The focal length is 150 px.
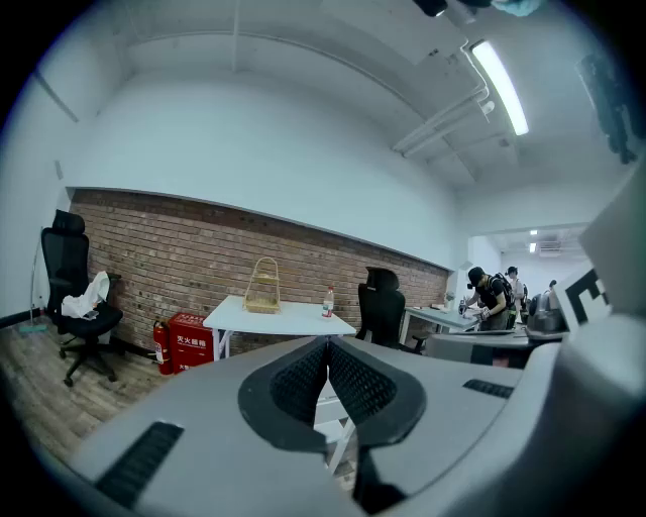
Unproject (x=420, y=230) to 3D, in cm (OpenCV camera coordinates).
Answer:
(124.3, -39.3, 178.8)

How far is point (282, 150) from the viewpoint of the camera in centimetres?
111.1

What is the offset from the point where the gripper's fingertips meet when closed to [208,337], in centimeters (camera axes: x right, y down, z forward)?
(-82.7, 48.9, 74.3)

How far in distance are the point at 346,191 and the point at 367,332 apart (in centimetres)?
127.1

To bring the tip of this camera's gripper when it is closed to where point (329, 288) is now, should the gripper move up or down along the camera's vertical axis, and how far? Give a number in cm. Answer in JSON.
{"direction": "down", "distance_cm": 12.1}

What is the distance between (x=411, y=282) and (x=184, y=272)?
2467 mm

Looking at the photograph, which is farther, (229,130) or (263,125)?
(263,125)

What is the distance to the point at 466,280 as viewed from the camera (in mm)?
2310

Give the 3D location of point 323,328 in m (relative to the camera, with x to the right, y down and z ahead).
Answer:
(-0.009, 0.378, 0.807)

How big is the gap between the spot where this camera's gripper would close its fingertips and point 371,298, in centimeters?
114.6

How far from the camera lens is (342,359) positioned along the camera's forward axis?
90 mm

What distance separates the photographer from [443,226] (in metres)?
2.055

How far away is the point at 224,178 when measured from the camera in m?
0.952

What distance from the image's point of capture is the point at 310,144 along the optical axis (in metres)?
1.206

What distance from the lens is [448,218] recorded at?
84.18 inches

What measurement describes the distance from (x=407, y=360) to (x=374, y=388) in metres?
0.024

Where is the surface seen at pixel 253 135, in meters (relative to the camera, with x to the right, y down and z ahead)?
(-0.602, -1.059, 1.010)

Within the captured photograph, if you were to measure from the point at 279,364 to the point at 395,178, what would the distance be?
2062 mm

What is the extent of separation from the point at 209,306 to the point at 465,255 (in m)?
3.563

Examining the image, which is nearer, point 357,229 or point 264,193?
point 264,193

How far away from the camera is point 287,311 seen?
101.1 centimetres

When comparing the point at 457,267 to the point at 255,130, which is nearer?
the point at 255,130

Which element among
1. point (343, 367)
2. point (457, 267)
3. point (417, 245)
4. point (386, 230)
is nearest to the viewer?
point (343, 367)

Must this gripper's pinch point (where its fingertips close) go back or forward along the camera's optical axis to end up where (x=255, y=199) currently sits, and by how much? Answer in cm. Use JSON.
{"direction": "forward", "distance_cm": 94.4}

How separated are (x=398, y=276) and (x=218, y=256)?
1905 millimetres

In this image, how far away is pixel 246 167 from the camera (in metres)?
1.011

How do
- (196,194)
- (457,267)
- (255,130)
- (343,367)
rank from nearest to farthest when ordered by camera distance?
(343,367) < (196,194) < (255,130) < (457,267)
